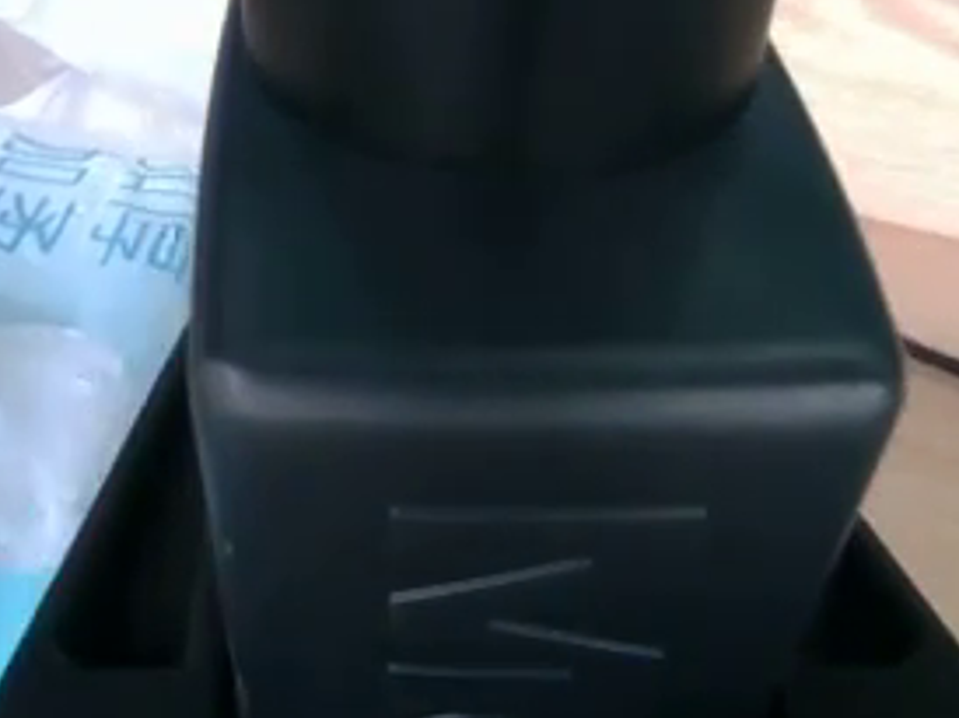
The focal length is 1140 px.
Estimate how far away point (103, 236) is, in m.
0.221
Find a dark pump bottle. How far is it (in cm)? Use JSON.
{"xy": [547, 351], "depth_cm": 5.5}
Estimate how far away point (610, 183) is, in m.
0.062
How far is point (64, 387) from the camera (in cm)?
18.5
